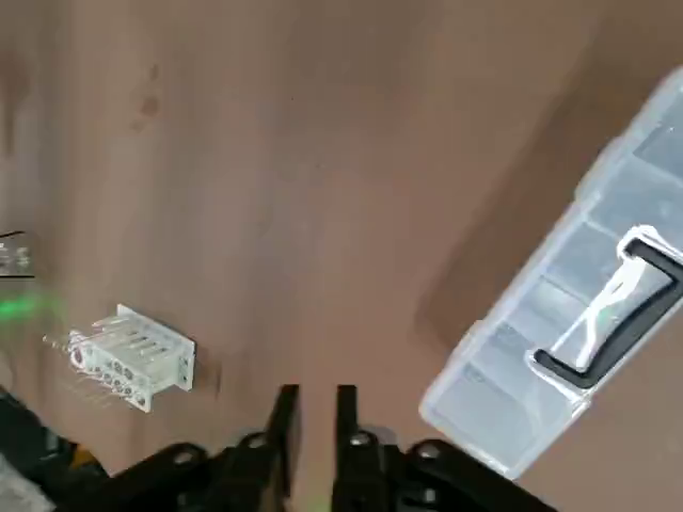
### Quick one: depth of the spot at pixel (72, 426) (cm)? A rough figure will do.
around 101 cm

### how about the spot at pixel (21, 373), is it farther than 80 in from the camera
nope

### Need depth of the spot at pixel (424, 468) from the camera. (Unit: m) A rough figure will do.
around 0.10 m

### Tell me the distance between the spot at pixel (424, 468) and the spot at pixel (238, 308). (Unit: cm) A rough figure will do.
around 62 cm

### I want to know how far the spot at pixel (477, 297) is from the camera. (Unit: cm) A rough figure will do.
around 49 cm

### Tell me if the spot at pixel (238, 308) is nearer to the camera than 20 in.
nope

